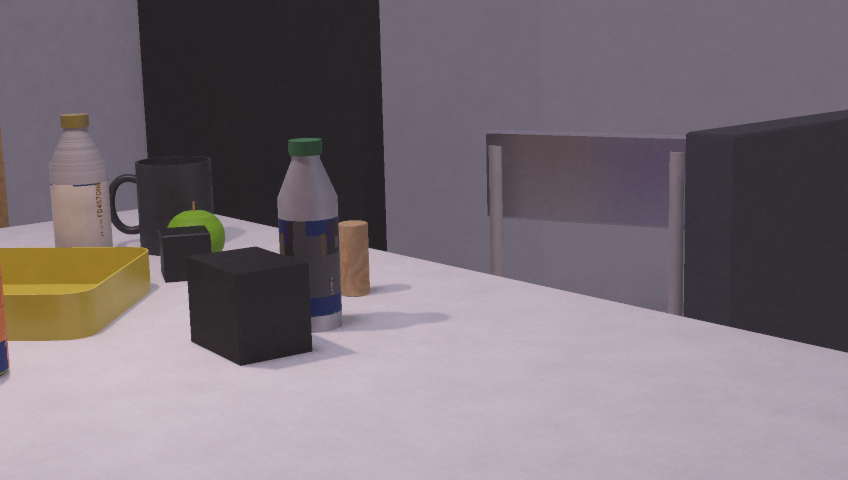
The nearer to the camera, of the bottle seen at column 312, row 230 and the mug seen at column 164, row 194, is the bottle.
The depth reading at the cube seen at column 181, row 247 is 140 centimeters.
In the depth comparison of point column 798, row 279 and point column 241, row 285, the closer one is point column 241, row 285.
